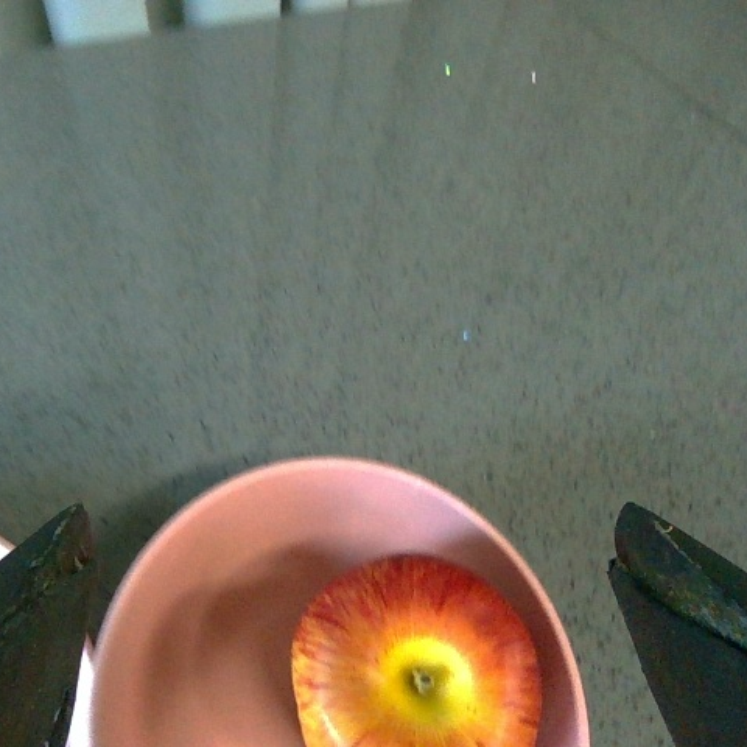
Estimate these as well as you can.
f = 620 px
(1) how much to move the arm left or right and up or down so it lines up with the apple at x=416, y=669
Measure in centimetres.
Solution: right 2.4 and down 7.5
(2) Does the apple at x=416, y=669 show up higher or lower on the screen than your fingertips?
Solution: lower
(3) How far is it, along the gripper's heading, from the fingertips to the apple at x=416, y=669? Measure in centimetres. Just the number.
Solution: 2.4
